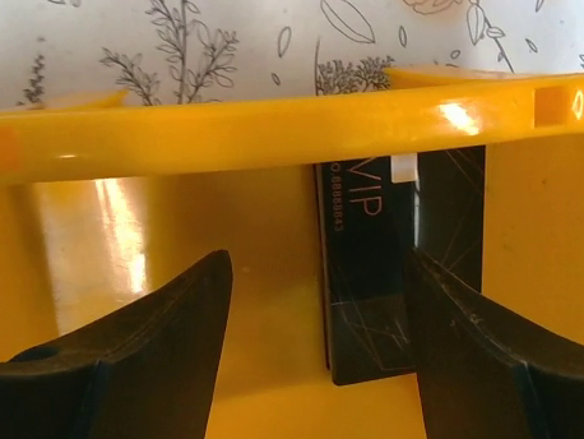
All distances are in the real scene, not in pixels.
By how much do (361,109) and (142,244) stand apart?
4.02 inches

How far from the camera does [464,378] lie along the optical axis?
3.46 inches

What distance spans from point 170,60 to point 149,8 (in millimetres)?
15

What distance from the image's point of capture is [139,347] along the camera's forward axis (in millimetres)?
81

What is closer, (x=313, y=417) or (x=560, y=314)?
(x=560, y=314)

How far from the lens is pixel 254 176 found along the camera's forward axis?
0.155 metres

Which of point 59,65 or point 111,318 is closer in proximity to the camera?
point 111,318

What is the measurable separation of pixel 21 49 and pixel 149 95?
0.117 ft

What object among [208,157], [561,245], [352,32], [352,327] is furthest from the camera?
[352,327]

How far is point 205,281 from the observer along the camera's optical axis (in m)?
0.120

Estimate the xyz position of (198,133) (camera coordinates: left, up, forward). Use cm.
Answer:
(1.4, 1.3, 7.5)

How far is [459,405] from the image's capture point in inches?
3.62

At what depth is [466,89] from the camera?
7.9 cm

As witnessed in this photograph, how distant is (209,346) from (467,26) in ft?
0.403

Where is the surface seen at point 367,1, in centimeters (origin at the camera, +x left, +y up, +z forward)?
(-2.3, 6.6, 14.7)

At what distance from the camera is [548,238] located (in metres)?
0.127

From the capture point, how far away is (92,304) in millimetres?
162

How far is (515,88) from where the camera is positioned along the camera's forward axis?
8.0 centimetres

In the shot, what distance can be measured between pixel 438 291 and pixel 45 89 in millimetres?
119

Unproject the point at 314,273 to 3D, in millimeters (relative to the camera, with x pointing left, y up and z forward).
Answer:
(-8, -18, 170)

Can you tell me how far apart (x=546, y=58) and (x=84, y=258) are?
0.163 meters

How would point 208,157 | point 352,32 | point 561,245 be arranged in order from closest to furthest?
1. point 208,157
2. point 561,245
3. point 352,32

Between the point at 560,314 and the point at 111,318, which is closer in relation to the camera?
the point at 111,318
